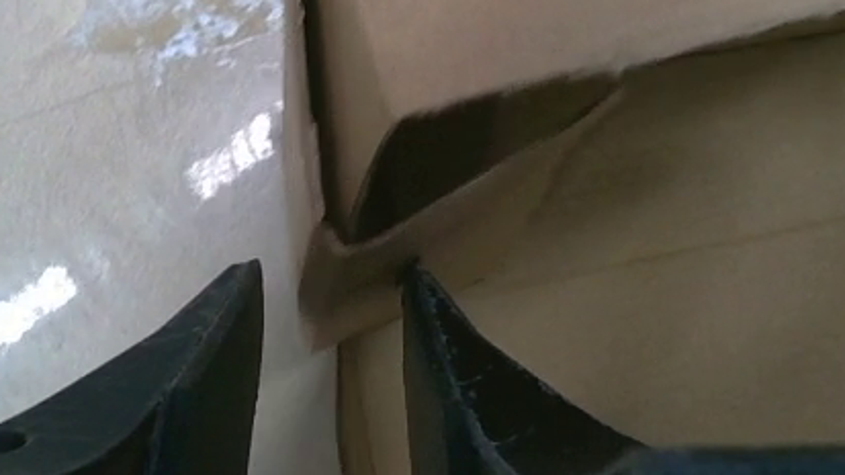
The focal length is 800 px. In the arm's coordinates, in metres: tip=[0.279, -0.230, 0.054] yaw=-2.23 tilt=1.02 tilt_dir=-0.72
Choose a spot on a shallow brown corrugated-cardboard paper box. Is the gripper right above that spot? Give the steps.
Shallow brown corrugated-cardboard paper box: pixel (764, 254)
Spot straight below the gripper: (331, 285)
Offset right in the image ≈ 0.114 m
Offset up in the image ≈ 0.009 m
Image right, in the arm's axes = (cos(yaw), sin(yaw)) = (cos(-2.23), sin(-2.23)) = (-0.612, -0.790)
Image up, in the arm's axes = (-sin(yaw), cos(yaw)) = (0.790, -0.612)
Move = offset right × image right + offset up × image up = 0.114 × (-0.612, -0.790) + 0.009 × (0.790, -0.612) = (-0.063, -0.096) m
Goal = tip + move = (0.279, -0.230) + (-0.063, -0.096) = (0.216, -0.326) m
Distance to move = √((-0.063)² + (-0.096)²) = 0.115 m
Lined up (within 0.02 m)? 0.115 ≥ 0.02, so no
